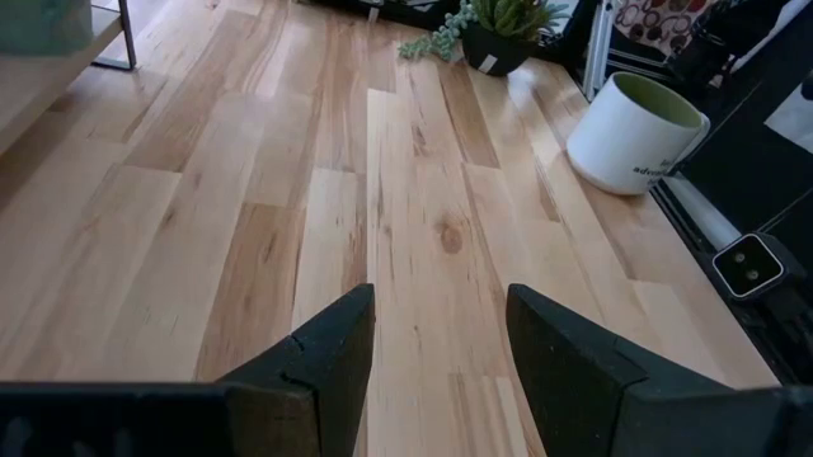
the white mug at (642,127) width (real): 9.6 centimeters
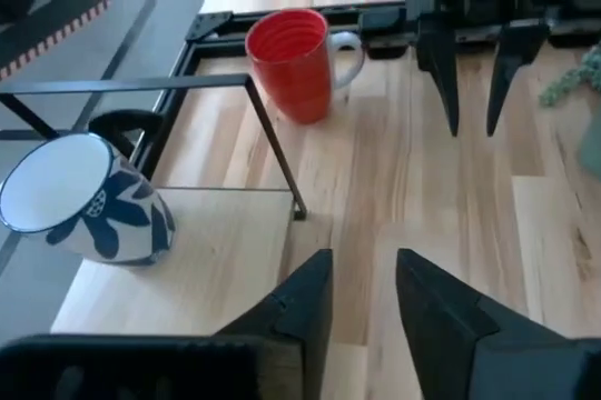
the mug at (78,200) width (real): 7.9 centimeters
